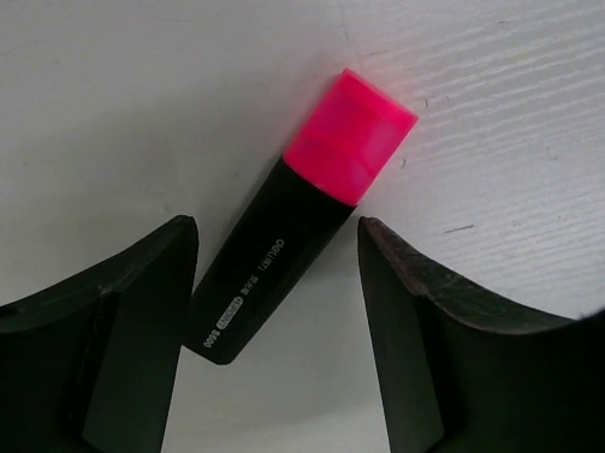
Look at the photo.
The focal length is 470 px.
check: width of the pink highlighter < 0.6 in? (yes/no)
no
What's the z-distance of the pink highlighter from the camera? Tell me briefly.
5.4 in from the camera.
